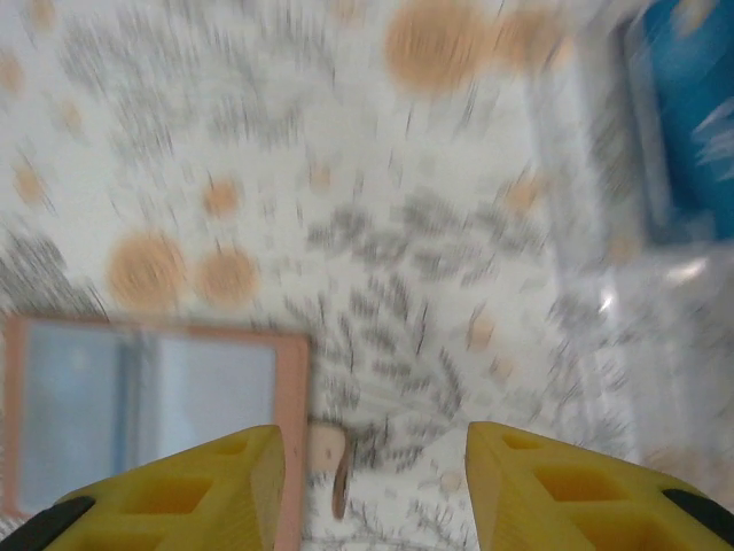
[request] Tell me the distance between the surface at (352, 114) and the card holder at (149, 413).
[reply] 17 cm
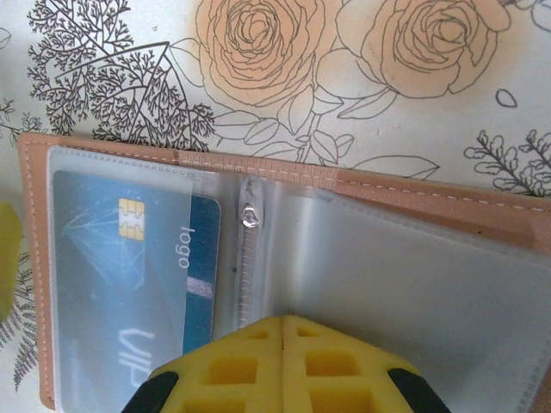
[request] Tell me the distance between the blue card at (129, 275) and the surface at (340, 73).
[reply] 9 cm
